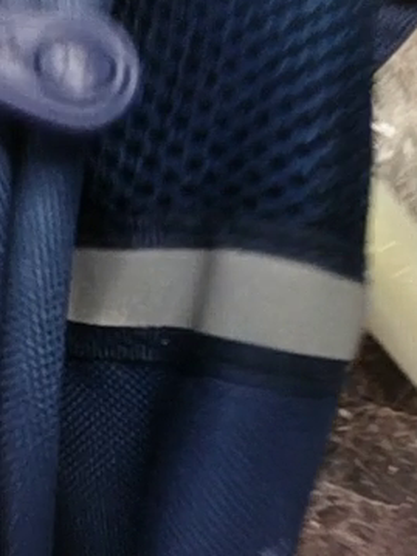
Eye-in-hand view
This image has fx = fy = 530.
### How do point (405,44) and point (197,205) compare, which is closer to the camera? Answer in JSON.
{"result": "point (197,205)"}

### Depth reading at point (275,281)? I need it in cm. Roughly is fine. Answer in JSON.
{"result_cm": 7}

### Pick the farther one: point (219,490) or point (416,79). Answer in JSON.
{"result": "point (416,79)"}

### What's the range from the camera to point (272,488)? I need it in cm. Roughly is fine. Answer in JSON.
{"result_cm": 7}

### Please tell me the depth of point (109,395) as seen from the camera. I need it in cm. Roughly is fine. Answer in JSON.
{"result_cm": 7}

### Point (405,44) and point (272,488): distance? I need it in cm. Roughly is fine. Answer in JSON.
{"result_cm": 12}

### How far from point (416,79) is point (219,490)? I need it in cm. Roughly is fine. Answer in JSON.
{"result_cm": 11}

